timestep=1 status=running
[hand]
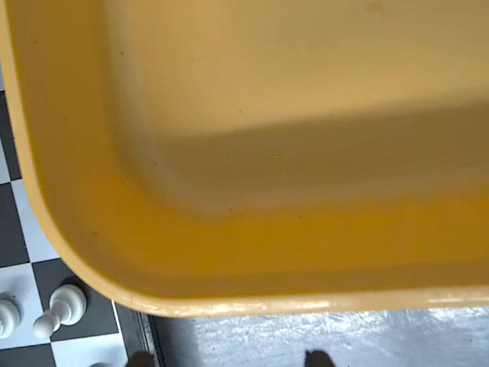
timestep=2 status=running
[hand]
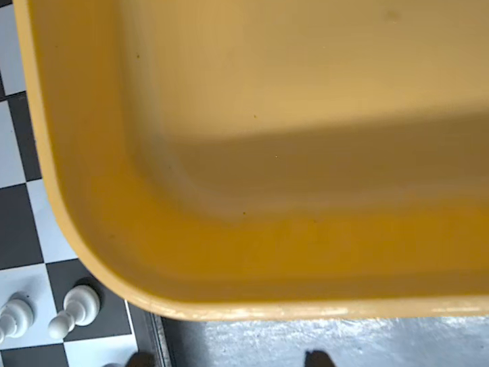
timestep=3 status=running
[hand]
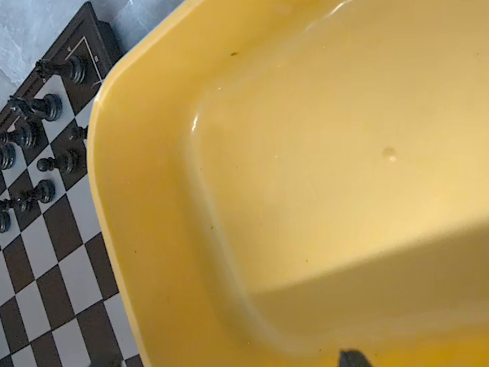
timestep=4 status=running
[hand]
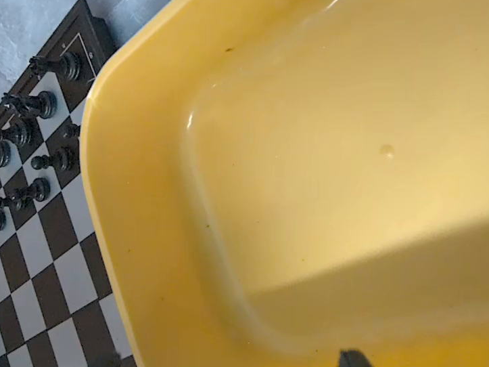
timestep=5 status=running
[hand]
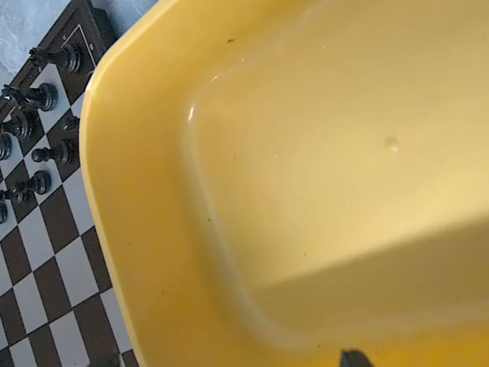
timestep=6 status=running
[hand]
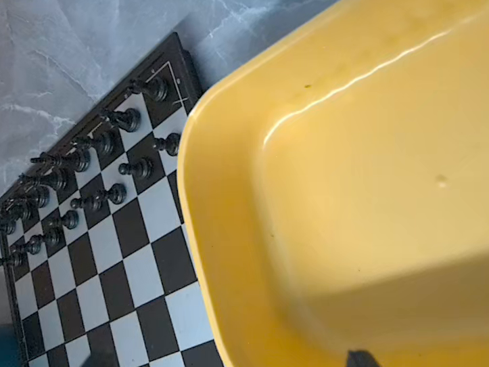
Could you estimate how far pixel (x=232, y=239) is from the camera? 28.0 cm
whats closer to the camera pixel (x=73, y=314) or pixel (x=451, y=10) pixel (x=451, y=10)
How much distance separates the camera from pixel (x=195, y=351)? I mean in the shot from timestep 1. 22.5 cm
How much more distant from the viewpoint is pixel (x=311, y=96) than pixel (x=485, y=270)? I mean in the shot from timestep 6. 4.2 cm
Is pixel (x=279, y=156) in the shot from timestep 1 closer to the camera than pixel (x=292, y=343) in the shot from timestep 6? yep
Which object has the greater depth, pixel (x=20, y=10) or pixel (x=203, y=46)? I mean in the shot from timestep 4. pixel (x=20, y=10)
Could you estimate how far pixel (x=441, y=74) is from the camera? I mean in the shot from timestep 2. 17.6 cm
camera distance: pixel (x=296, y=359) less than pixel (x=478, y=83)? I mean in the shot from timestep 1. nope
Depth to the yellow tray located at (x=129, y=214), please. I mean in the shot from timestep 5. 22.5 cm
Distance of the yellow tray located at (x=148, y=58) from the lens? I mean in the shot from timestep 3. 19.5 cm
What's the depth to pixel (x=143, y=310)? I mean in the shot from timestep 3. 22.2 cm
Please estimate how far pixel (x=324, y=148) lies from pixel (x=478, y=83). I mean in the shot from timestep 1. 6.2 cm
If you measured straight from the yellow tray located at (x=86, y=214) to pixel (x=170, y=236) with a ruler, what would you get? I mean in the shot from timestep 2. 3.6 cm
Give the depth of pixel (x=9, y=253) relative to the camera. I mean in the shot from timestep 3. 36.9 cm
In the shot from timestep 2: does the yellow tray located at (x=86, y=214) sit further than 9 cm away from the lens yep
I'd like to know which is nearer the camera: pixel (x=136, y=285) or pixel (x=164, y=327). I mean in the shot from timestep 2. pixel (x=136, y=285)
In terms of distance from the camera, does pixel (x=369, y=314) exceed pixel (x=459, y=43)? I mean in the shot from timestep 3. yep
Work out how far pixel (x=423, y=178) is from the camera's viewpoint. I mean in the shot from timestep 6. 24.4 cm
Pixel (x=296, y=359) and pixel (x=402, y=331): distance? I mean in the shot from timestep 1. 4.7 cm
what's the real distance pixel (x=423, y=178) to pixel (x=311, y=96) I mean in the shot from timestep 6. 7.7 cm
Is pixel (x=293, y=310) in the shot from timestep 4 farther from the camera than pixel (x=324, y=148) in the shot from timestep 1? yep
